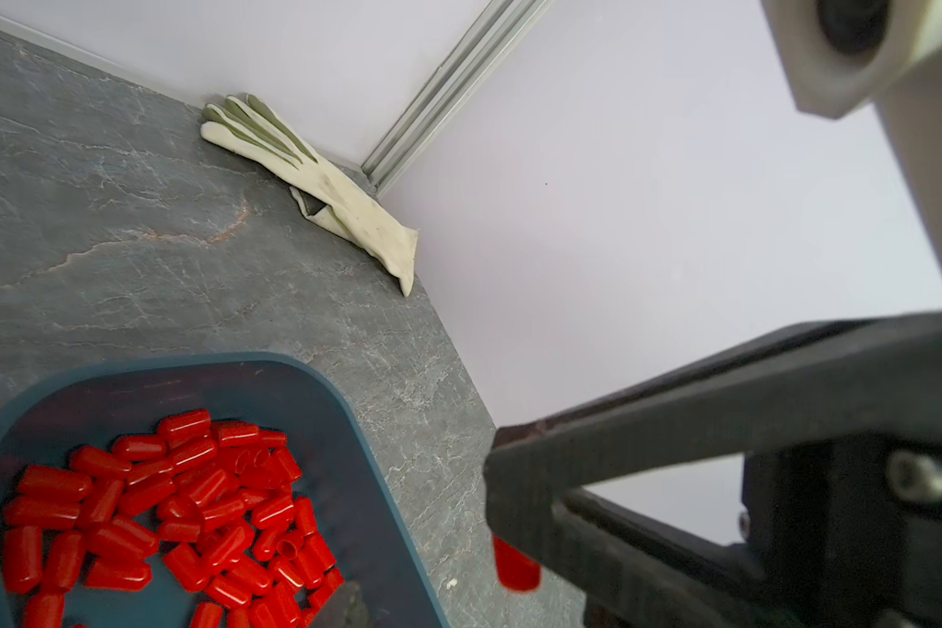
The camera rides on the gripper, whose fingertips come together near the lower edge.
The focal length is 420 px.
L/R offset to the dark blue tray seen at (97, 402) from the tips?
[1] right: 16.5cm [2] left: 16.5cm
2
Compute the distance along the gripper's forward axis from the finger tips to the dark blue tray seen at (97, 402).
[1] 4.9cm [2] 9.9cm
2
